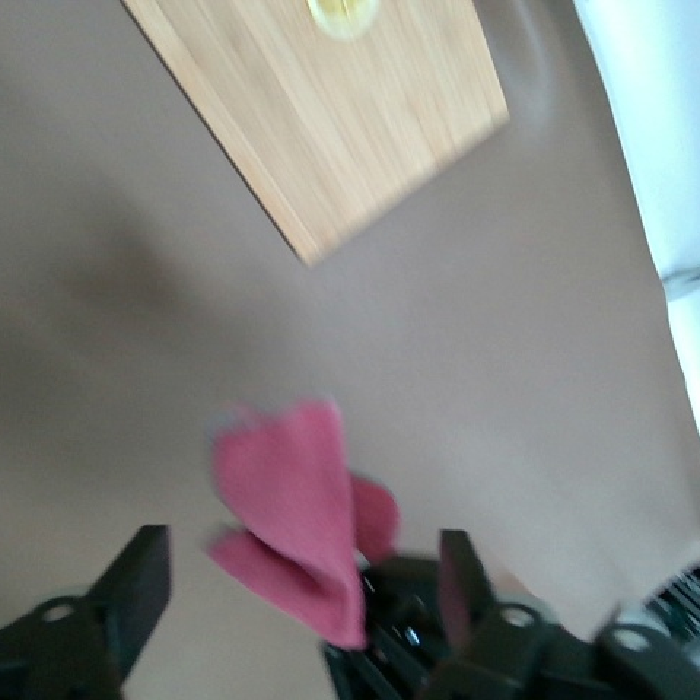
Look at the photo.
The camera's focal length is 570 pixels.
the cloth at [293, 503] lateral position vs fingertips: 0.6 centimeters to the left
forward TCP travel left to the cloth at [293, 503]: 4.1 centimeters
